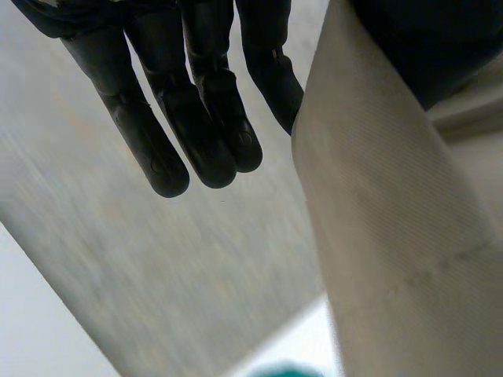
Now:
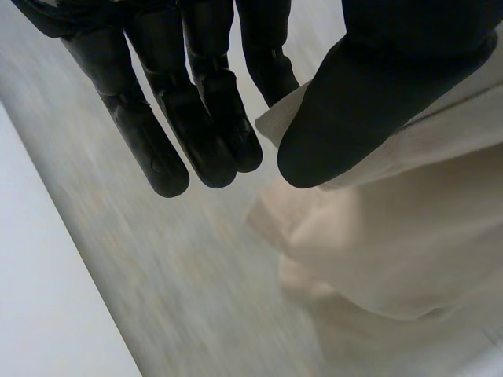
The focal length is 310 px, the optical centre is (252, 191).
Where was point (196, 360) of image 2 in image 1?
[112, 278]
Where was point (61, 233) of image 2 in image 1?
out of view
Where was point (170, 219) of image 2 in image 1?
[74, 150]
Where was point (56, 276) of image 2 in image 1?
out of view
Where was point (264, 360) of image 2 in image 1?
[175, 270]
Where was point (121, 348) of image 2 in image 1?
[35, 275]
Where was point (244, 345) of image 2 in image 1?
[157, 260]
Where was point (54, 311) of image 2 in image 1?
out of view
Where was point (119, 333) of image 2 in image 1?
[32, 262]
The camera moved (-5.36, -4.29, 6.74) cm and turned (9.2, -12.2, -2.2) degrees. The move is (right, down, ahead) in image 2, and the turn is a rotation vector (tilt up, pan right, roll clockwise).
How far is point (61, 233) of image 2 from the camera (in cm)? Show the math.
Match in image 1: out of view, so can't triangulate
Estimated depth ~ 61.2 cm
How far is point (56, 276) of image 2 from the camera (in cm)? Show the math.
Match in image 1: out of view, so can't triangulate
Estimated depth ~ 55.4 cm
